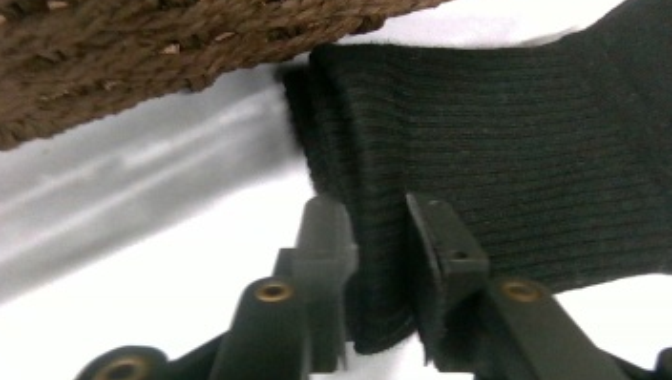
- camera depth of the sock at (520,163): 4.5 in
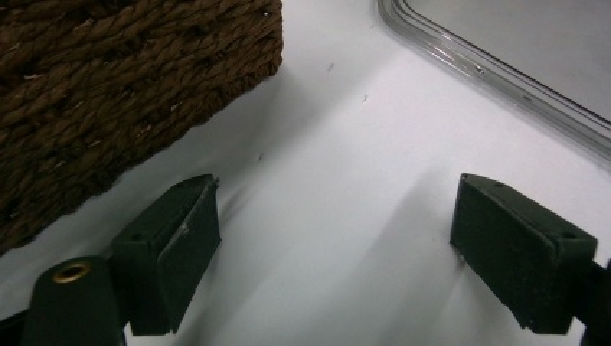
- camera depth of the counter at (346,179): 4.4 in
